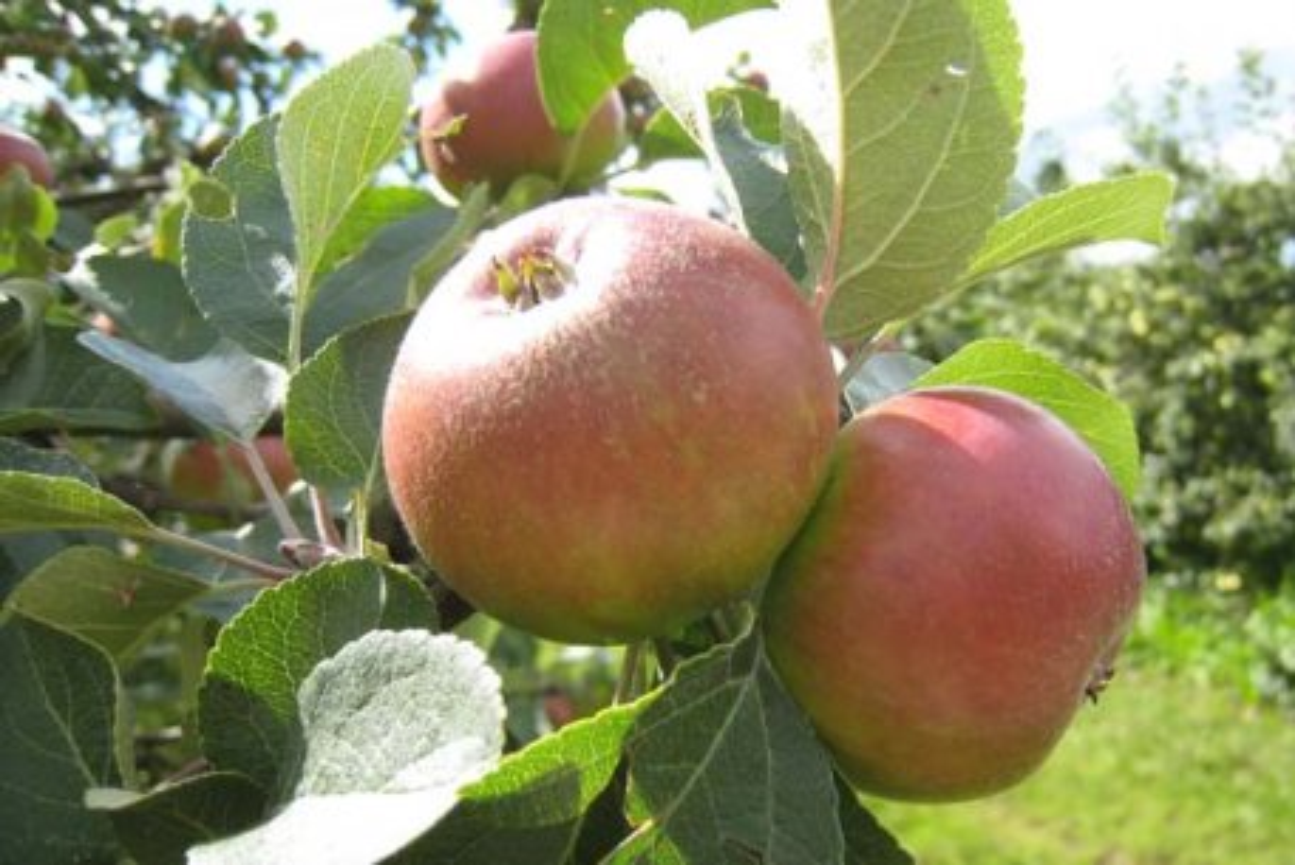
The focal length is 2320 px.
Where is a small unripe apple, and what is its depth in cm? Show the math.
Location: (610, 421)
Opposite edges: (423, 551), (792, 285)
Span in pixels = √((792 - 423)² + (551 - 285)²) = 455 px
Actual span ≈ 6.7 cm
Distance = focal length · actual span / span in pixels = 2320 · 6.7 / 455 = 34.2 cm
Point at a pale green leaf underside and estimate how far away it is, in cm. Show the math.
Location: (718, 134)
Opposite edges: (644, 15), (800, 268)
Span in pixels = √((800 - 644)² + (268 - 15)²) = 297 px
Actual span ≈ 5.2 cm
Distance = focal length · actual span / span in pixels = 2320 · 5.2 / 297 = 40.6 cm
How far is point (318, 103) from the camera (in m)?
0.401
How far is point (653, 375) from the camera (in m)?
0.336
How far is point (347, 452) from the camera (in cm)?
41.0
